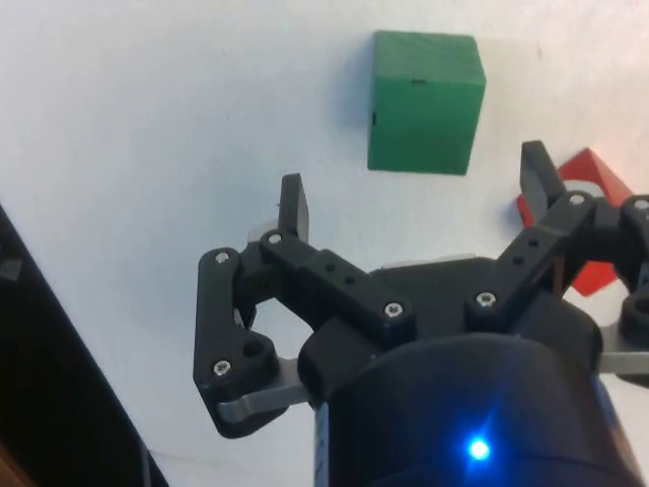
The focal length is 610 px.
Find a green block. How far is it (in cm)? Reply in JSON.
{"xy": [424, 102], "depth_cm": 27.6}
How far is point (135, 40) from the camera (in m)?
0.317
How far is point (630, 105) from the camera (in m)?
0.325
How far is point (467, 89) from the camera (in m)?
0.270
